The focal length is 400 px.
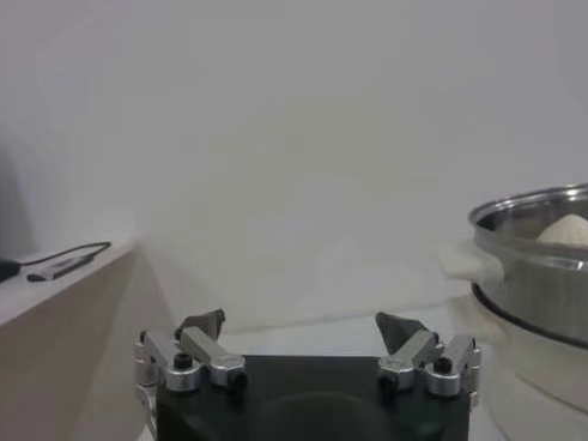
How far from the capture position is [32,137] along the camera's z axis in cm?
71.1

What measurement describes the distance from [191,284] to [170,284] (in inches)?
1.56

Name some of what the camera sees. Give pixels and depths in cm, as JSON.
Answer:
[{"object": "steamer", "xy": [585, 282], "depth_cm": 26.8}]

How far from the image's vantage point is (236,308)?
73.3 cm

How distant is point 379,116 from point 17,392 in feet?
2.971

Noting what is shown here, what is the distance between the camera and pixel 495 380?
39.0 cm

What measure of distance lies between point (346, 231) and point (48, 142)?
1.863ft

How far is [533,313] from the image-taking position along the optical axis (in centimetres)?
31.0

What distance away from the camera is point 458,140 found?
0.665m

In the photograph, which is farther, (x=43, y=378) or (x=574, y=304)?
(x=43, y=378)

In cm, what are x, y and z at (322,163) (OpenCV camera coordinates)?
(4.9, -9.8, 68.4)

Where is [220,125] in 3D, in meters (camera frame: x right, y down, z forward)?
(-0.128, -0.166, 0.685)

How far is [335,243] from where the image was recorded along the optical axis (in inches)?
27.67

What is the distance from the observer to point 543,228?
454 mm

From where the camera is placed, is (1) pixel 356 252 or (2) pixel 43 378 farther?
(2) pixel 43 378

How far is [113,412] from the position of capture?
79.1cm

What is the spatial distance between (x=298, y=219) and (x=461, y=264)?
0.378 m

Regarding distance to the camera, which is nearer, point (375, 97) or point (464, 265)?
point (464, 265)
